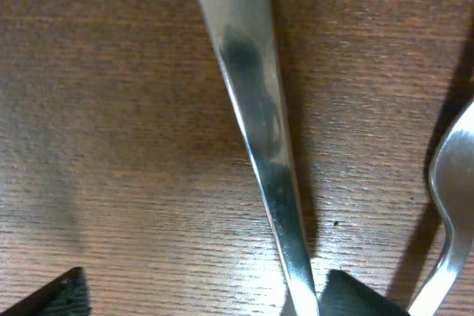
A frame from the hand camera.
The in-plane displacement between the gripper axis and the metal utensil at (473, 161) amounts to 7.8 cm to the right and 3.6 cm up.
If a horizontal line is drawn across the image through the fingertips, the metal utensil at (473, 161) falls above it.
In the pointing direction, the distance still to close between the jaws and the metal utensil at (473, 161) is 1.2 cm.
